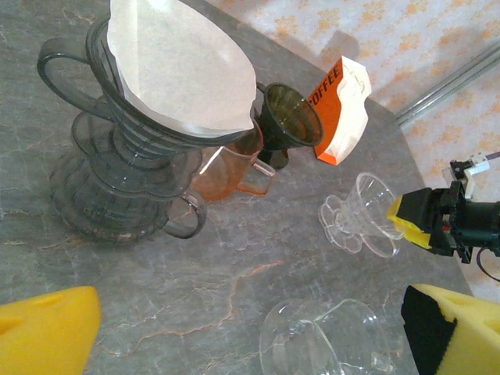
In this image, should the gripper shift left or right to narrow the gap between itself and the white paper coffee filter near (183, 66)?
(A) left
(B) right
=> (A)
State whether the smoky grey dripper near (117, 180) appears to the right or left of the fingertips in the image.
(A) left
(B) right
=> (A)
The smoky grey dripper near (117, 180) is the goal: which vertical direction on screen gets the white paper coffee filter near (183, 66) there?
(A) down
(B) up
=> (A)
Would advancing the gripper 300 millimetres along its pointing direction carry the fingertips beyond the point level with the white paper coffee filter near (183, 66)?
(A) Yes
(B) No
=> (A)
